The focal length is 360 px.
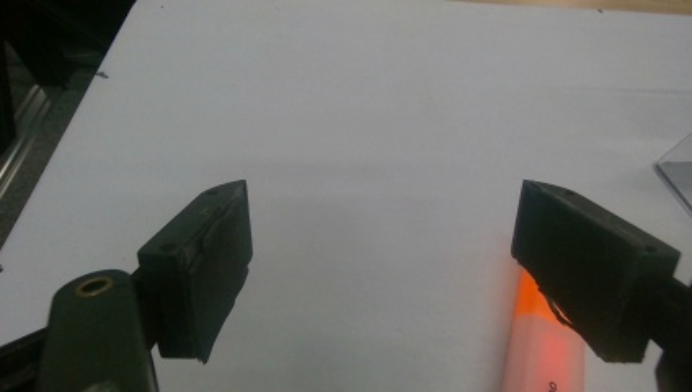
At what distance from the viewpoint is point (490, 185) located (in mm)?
192

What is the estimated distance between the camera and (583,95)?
9.93 inches

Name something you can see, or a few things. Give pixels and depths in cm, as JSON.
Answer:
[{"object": "orange highlighter", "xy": [544, 347], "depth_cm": 12.8}]

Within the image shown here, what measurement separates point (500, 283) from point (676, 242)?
0.344ft

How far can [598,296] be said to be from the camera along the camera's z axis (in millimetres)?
74

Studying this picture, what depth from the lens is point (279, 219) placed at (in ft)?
0.545

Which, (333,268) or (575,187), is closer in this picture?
(333,268)

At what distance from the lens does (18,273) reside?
0.140m

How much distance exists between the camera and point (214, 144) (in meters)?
0.189

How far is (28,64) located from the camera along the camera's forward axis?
1026mm

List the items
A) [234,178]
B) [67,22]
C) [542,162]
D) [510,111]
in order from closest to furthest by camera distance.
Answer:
[234,178], [542,162], [510,111], [67,22]

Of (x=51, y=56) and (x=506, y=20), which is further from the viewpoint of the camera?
(x=51, y=56)

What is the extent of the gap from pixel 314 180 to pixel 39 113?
4.068 ft

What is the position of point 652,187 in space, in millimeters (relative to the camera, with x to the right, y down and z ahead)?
(178, -5, 204)

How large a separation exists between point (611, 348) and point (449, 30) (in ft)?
0.897

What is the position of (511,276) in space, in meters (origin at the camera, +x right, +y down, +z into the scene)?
(0.075, 0.037, 0.161)

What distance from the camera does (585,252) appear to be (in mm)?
77

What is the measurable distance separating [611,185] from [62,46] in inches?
54.95
